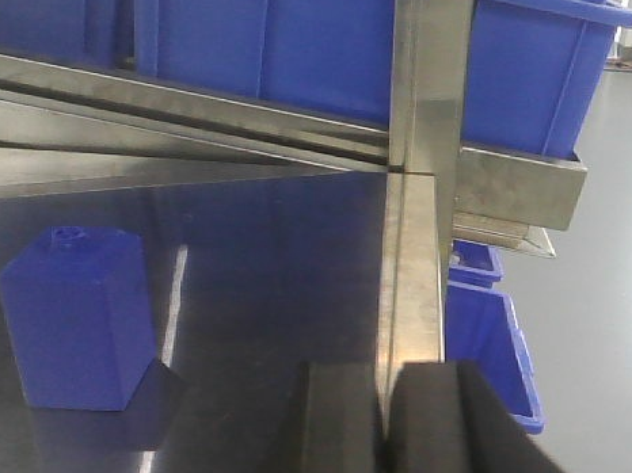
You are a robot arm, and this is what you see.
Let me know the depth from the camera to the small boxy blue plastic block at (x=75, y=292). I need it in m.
0.289
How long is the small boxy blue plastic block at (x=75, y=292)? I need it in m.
0.087
